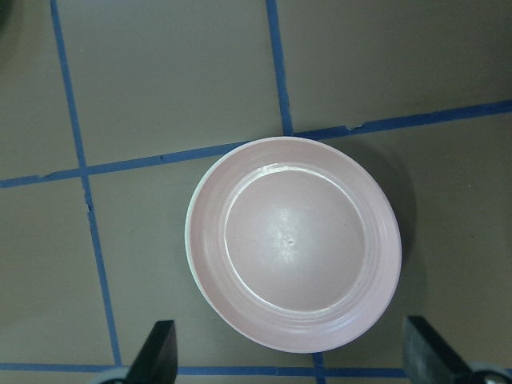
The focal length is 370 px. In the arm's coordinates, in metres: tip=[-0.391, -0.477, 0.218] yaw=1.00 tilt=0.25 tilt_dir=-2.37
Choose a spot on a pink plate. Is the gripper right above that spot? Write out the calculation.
Pink plate: pixel (292, 236)
Spot straight below the gripper: (323, 238)
Gap right in the picture ≈ -0.032 m
Gap up in the picture ≈ 0.001 m
Picture right, in the arm's axes = (cos(yaw), sin(yaw)) = (cos(1.00), sin(1.00)) = (0.540, 0.841)
Picture up, in the arm's axes = (-sin(yaw), cos(yaw)) = (-0.841, 0.540)
Move = gap right · picture right + gap up · picture up = -0.032 · (0.540, 0.841) + 0.001 · (-0.841, 0.540) = (-0.018, -0.026) m
Target = tip + move = (-0.391, -0.477) + (-0.018, -0.026) = (-0.409, -0.503) m
Length of the move = √((-0.018)² + (-0.026)²) = 0.032 m
Lined up (within 0.02 m)? 0.032 ≥ 0.02, so no
